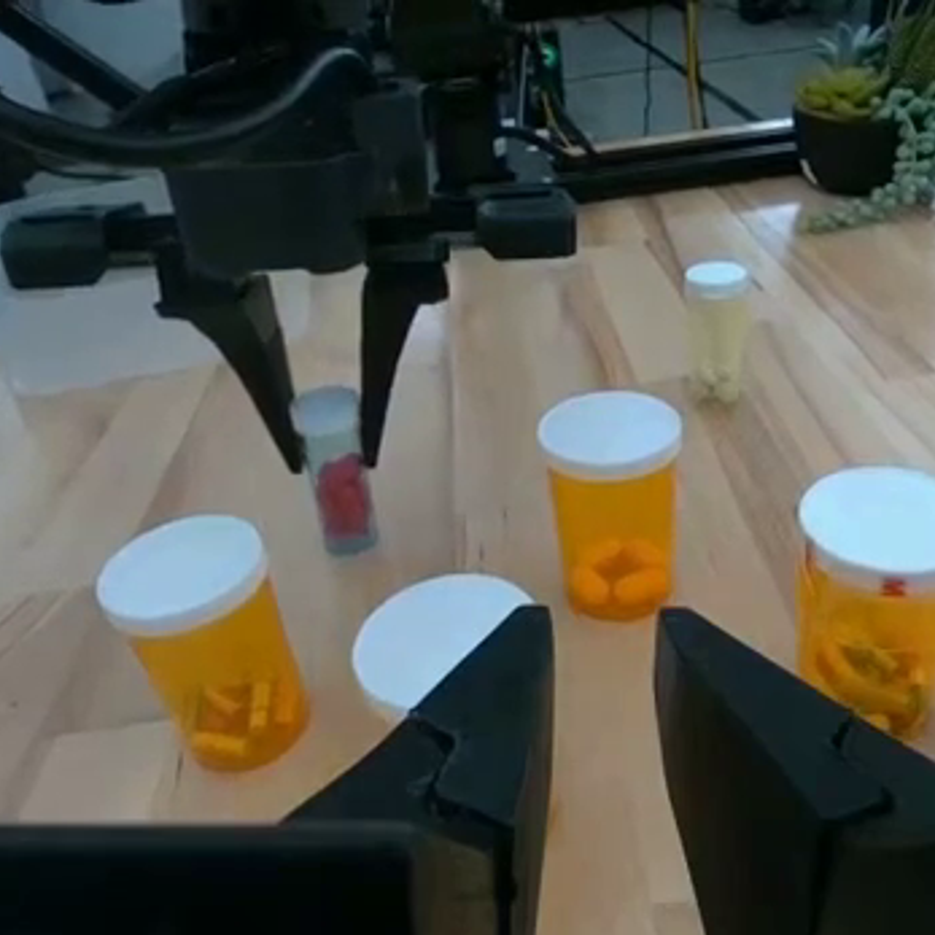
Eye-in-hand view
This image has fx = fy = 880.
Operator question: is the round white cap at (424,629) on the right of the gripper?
No
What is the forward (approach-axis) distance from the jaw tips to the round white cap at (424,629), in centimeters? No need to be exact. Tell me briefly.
Approx. 8cm.
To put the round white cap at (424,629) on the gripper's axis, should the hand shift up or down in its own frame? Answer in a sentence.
Go down.
